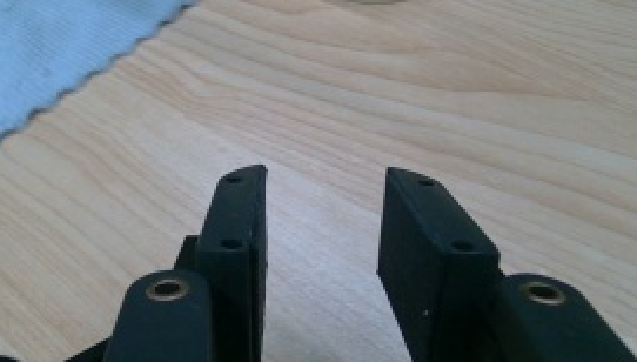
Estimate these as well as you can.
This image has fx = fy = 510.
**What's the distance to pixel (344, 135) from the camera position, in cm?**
17.7 centimeters

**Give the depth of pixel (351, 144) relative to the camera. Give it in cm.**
17.5 centimeters

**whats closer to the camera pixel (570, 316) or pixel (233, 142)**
Pixel (570, 316)

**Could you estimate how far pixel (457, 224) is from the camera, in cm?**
8.3 centimeters

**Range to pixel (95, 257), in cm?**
14.6 centimeters

